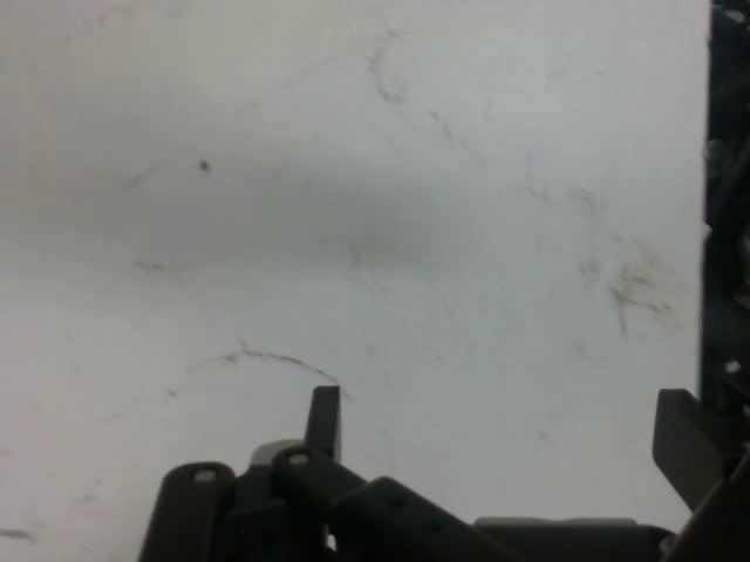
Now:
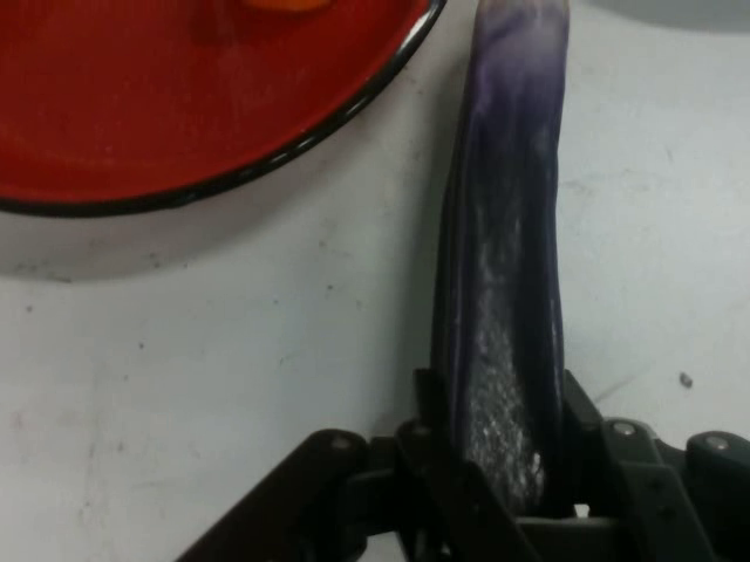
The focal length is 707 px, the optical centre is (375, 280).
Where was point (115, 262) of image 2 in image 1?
out of view
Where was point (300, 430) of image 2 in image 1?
out of view
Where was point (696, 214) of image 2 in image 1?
[218, 43]
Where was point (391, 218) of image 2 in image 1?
out of view
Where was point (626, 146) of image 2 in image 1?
out of view
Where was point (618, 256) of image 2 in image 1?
[157, 76]
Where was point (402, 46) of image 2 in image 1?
out of view
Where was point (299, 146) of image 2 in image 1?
out of view
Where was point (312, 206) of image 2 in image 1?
out of view
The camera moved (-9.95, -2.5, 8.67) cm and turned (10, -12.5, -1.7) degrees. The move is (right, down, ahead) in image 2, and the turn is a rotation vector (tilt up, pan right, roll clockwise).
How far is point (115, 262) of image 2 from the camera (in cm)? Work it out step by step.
Match in image 1: out of view, so can't triangulate
Estimated depth ≈ 24.2 cm
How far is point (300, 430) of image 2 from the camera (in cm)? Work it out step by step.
Match in image 1: out of view, so can't triangulate
Estimated depth ≈ 22.6 cm
